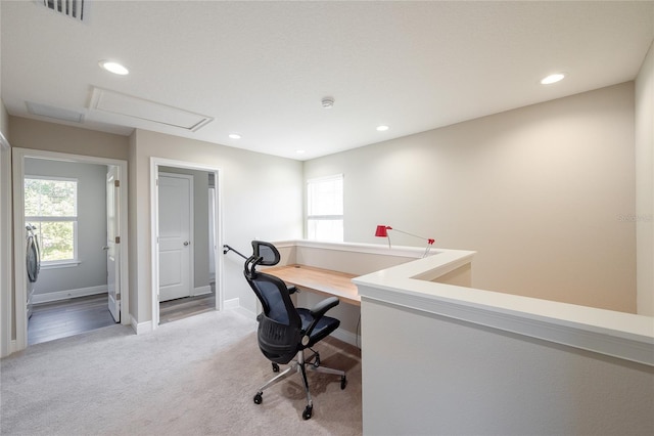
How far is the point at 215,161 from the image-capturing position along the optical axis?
12.7ft

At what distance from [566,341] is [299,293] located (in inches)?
108

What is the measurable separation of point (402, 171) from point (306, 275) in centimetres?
204

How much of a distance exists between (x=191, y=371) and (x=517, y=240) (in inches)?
136

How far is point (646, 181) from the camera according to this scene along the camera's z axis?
1917mm

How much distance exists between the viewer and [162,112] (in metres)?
2.71

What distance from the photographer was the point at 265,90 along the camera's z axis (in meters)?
2.29

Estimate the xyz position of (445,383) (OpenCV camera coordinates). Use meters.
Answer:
(0.46, 0.65, 1.02)

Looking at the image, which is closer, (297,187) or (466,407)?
(466,407)

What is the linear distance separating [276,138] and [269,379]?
113 inches

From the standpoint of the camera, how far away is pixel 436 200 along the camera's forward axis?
3.34 metres

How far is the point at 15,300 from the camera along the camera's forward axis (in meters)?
2.78

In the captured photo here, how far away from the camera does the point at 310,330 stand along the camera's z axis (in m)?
1.87

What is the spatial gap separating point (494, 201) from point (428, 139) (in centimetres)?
111

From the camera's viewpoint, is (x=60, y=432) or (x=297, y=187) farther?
(x=297, y=187)

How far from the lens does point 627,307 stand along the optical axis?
2236 millimetres

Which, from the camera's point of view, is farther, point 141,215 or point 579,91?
point 141,215

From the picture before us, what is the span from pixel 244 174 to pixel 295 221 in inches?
50.8

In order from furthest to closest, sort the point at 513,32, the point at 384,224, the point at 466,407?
the point at 384,224 → the point at 513,32 → the point at 466,407

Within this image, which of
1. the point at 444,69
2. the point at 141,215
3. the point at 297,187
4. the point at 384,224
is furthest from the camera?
the point at 297,187

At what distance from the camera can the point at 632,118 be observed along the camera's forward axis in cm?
217

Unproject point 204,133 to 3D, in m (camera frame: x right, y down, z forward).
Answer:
(-1.60, -1.11, 3.42)

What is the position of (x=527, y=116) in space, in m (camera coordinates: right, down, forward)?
(2.05, -1.04, 2.66)
